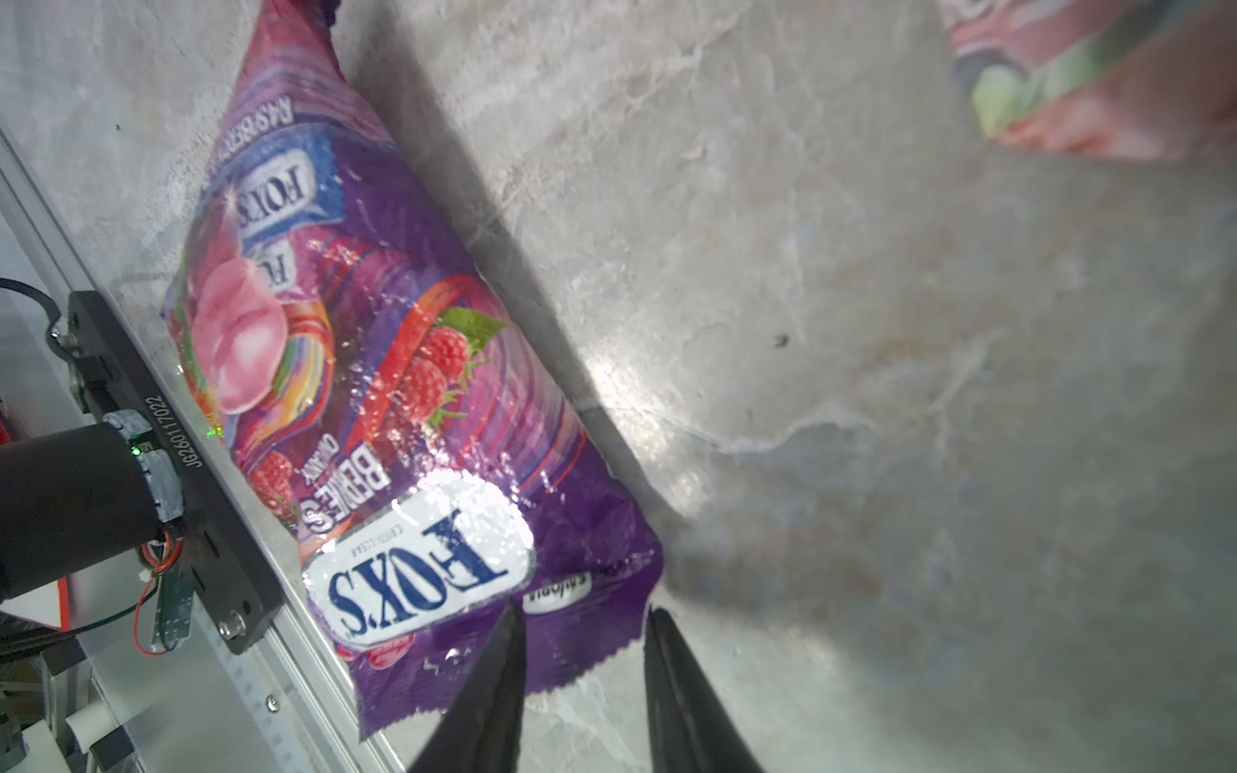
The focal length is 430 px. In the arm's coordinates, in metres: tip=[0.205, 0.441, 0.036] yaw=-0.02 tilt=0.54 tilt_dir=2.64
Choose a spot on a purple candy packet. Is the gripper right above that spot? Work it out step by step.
Purple candy packet: at (393, 417)
Where the gripper would land: (587, 625)
Gap right in the picture ≈ -0.044 m
Gap up in the picture ≈ 0.042 m
Picture right, in the arm's axes = (cos(yaw), sin(yaw)) = (cos(-0.02), sin(-0.02)) = (1.000, -0.020)
Picture up, in the arm's axes = (-sin(yaw), cos(yaw)) = (0.020, 1.000)
Move = gap right × picture right + gap up × picture up = -0.044 × (1.000, -0.020) + 0.042 × (0.020, 1.000) = (-0.043, 0.043) m
New position = tip + move = (0.205, 0.441) + (-0.043, 0.043) = (0.162, 0.484) m
Distance to move = √((-0.043)² + 0.043²) = 0.061 m
Lined up (within 0.02 m)? 0.061 ≥ 0.02, so no
